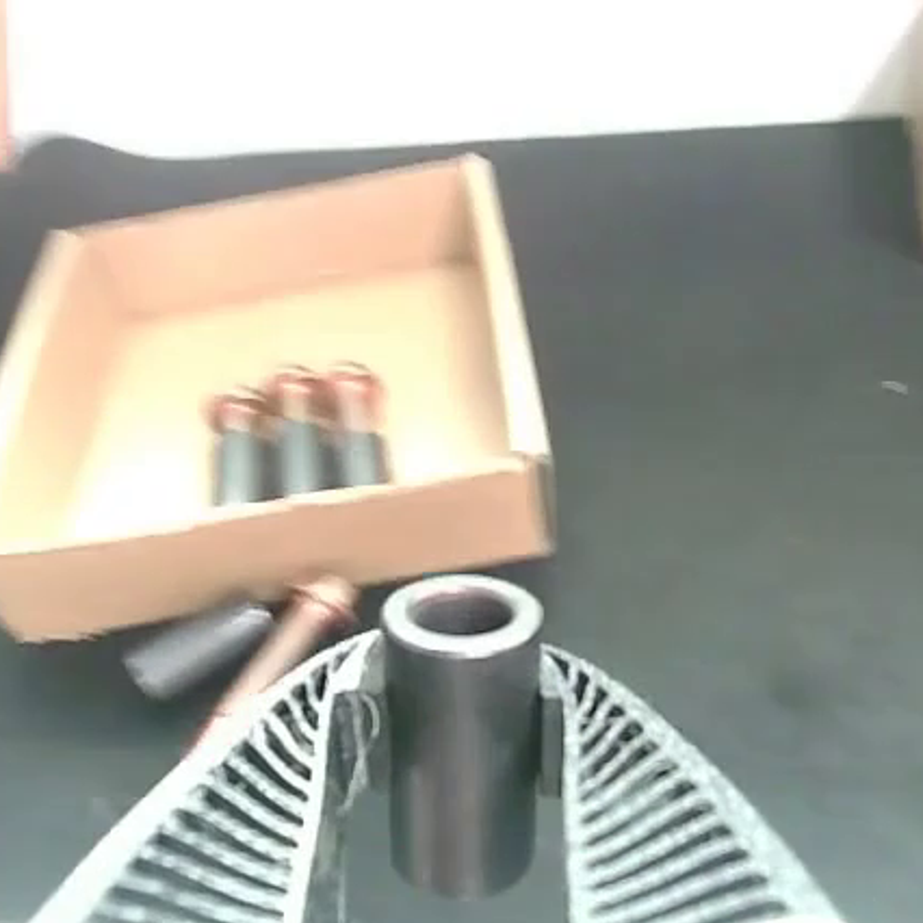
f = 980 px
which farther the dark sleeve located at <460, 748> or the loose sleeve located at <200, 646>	The loose sleeve.
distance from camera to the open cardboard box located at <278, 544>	255 mm.
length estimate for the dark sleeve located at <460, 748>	42 mm.
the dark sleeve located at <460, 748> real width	19 mm.
